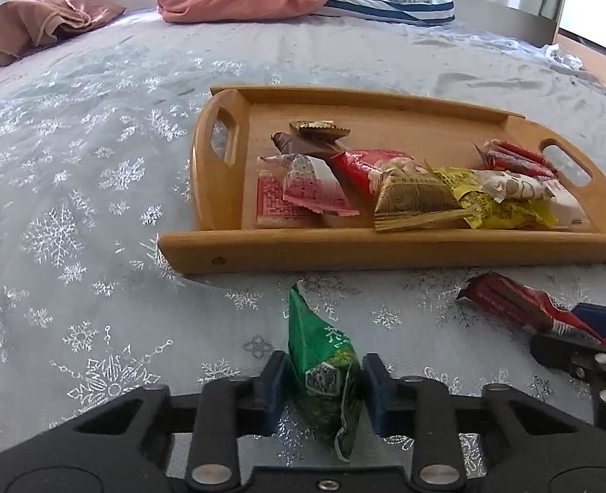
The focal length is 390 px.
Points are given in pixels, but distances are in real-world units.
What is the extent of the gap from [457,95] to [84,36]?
107.2 cm

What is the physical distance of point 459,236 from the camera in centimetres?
21.0

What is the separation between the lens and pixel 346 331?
18.5 centimetres

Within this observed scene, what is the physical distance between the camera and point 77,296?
18.5cm

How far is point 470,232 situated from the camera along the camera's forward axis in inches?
8.39

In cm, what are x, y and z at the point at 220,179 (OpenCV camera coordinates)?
(-5.3, -4.3, 24.4)

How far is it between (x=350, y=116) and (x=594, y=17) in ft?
4.678

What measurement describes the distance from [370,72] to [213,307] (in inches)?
19.41

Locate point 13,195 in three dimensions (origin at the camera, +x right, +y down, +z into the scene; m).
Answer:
(-0.244, -0.046, 0.258)

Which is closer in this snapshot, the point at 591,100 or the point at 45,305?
the point at 45,305

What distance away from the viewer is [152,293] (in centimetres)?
19.1

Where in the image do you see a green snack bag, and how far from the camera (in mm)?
(325,367), 123 mm

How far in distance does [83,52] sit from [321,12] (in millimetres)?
725

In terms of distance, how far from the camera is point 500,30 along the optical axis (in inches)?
56.26

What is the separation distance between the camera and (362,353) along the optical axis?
6.91 inches

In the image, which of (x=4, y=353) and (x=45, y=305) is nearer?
(x=4, y=353)

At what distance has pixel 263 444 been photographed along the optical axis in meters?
0.138
